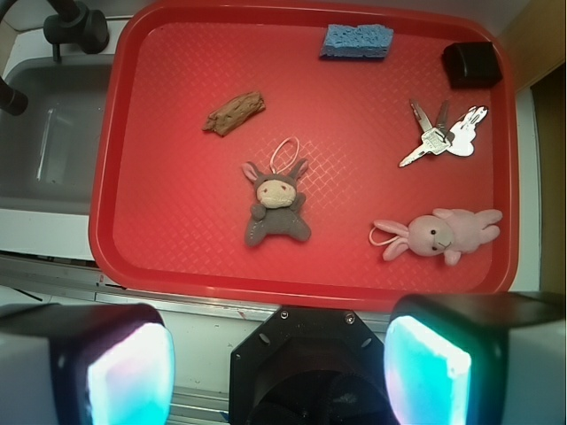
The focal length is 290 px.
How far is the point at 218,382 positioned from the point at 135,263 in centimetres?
14.2

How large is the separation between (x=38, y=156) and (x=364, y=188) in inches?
13.85

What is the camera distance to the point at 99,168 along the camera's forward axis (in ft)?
0.94

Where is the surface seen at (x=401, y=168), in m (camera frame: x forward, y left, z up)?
(0.287, -0.132, 0.048)

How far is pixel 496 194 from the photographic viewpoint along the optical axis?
28.0 cm

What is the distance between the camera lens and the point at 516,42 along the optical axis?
10.76 inches

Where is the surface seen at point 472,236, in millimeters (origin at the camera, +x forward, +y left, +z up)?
(251, -181, -18)

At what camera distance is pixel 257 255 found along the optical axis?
285 mm

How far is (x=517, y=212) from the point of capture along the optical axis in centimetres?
26.6

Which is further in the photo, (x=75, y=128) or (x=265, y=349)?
(x=75, y=128)

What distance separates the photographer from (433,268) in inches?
10.92

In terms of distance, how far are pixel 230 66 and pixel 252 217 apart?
0.541ft

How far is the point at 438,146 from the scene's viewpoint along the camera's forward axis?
10.92 inches

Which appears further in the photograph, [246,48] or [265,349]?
[246,48]

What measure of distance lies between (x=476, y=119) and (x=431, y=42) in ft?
0.32

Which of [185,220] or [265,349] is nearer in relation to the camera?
[265,349]

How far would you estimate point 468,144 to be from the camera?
283mm

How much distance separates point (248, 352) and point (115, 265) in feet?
0.50

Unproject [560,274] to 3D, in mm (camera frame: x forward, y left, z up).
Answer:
(250, -279, -56)

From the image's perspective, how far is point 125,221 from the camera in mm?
293

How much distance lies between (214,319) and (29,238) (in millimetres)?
220
